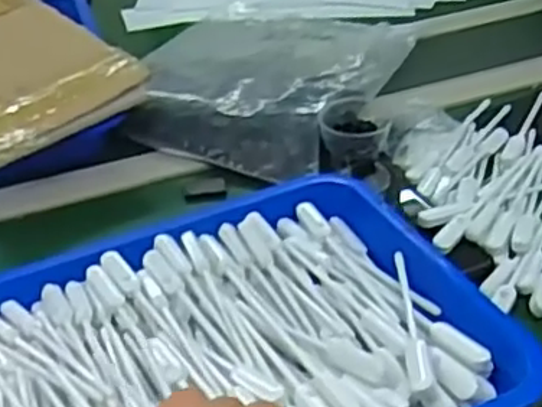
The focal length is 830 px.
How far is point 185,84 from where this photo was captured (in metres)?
0.817

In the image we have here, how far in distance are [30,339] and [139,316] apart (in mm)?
73

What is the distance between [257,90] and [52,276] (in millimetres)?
295

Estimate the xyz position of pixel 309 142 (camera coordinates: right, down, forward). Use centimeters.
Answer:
(3.5, -5.6, 75.4)

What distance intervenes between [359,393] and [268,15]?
67.0 cm

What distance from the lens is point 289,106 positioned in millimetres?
776

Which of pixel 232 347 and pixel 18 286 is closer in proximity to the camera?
pixel 232 347

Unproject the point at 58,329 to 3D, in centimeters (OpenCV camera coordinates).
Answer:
(-14.3, 8.5, 55.8)

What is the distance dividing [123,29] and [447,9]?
16.15 inches

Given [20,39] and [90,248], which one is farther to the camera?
[20,39]

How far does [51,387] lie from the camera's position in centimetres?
51.1

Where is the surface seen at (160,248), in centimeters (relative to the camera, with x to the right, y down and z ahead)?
(-8.1, 3.3, 60.6)

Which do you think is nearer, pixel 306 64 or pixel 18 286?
pixel 18 286

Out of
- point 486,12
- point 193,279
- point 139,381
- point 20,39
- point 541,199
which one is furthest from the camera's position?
point 486,12

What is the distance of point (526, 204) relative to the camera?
0.680 m

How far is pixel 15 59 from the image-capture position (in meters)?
0.803

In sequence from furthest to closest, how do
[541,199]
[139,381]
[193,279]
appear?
[541,199], [193,279], [139,381]

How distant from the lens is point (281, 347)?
0.529m

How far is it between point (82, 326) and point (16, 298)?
65mm

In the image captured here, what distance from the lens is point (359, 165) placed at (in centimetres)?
75.2

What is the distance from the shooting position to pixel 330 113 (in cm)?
76.3

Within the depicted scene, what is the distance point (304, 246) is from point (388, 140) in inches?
6.93

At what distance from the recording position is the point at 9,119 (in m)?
0.722
